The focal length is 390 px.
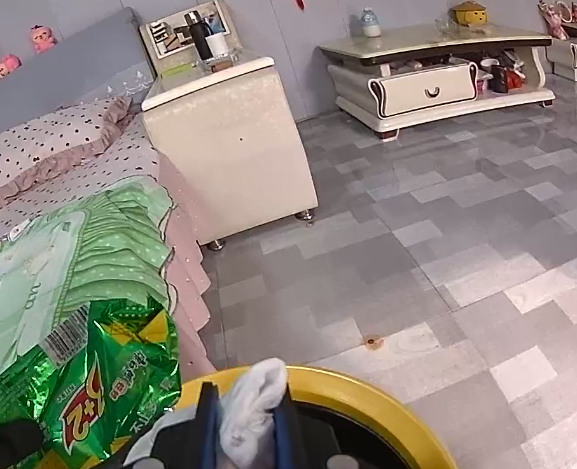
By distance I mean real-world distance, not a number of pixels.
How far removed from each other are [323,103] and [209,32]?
94.1 centimetres

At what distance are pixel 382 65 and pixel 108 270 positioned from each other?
1.660m

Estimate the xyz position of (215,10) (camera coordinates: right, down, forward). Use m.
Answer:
(-0.337, -1.195, 1.795)

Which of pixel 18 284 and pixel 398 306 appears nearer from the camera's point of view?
pixel 18 284

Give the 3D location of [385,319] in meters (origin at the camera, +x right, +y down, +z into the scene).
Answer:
(0.255, 0.212, 0.982)

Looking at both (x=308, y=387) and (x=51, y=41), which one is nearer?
(x=308, y=387)

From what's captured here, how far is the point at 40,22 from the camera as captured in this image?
1734 mm

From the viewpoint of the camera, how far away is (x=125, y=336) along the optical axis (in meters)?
0.169

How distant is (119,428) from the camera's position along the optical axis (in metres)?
0.155

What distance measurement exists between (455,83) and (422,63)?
19.0 centimetres

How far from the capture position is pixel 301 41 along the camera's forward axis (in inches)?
86.63

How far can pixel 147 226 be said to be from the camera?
2.269 feet

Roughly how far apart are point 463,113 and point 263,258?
1374 millimetres

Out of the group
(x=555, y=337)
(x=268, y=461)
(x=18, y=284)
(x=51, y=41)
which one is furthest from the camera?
(x=51, y=41)

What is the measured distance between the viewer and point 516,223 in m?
1.161

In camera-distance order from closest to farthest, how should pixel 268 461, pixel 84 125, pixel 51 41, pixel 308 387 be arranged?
pixel 268 461 → pixel 308 387 → pixel 84 125 → pixel 51 41

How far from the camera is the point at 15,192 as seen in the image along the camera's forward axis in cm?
142.5

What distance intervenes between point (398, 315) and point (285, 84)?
1780mm

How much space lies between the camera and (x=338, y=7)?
83.79 inches

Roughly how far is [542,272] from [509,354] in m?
0.328

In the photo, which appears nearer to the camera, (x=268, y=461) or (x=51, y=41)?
(x=268, y=461)

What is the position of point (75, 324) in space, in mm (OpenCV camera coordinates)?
(-111, 45, 179)

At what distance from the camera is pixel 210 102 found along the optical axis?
1179mm
